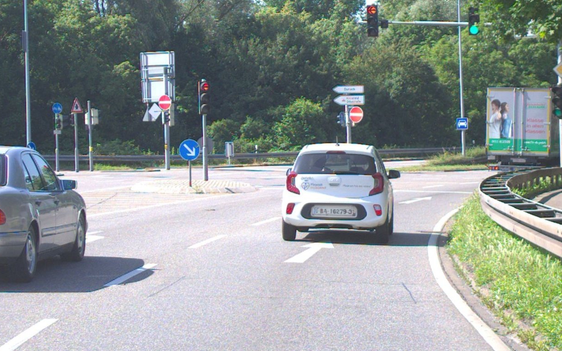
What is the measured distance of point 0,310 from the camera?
47.1 feet

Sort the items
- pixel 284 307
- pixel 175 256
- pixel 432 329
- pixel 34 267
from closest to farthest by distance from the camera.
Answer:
pixel 432 329 → pixel 284 307 → pixel 34 267 → pixel 175 256

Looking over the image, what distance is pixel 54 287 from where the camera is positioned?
651 inches

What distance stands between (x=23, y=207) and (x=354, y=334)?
164 inches

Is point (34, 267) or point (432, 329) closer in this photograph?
point (432, 329)

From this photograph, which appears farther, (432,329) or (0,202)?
(0,202)

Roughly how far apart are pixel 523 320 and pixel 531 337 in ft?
3.60

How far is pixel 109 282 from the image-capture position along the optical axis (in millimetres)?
17374

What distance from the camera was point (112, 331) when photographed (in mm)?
12766

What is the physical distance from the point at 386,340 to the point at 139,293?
4261mm

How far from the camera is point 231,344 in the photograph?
40.0ft

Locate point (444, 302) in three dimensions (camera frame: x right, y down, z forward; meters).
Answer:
(1.61, 1.24, 15.56)

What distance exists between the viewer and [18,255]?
15.2 metres

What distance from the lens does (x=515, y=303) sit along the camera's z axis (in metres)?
13.8

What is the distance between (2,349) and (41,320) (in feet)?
6.45

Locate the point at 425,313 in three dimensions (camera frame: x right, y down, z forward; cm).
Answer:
(132, 126, 1451)

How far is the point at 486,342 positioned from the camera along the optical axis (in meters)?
12.5

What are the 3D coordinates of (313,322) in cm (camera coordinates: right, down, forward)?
(27, 123, 1322)

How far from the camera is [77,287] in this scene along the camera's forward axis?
54.5ft

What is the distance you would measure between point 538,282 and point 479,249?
5438 millimetres

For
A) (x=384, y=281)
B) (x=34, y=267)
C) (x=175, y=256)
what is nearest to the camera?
(x=34, y=267)

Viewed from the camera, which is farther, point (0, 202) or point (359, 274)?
point (359, 274)

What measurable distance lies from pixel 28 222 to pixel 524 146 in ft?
155
